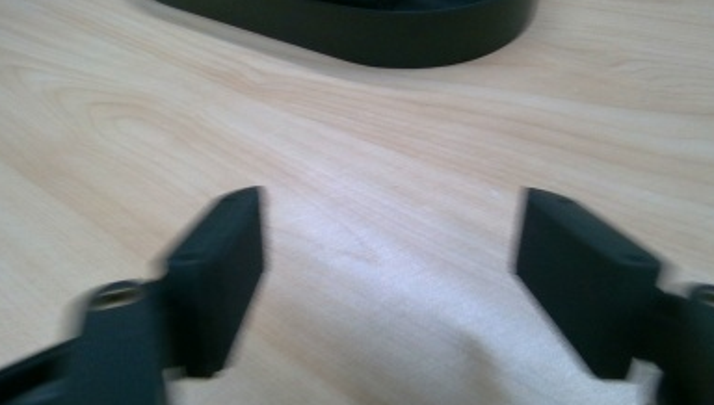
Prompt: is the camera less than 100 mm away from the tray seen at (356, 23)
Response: no

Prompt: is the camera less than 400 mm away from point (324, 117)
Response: yes

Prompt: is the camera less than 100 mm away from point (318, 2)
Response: no

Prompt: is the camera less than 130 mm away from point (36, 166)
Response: no

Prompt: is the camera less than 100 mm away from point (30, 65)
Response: no

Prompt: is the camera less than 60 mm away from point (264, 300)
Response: no

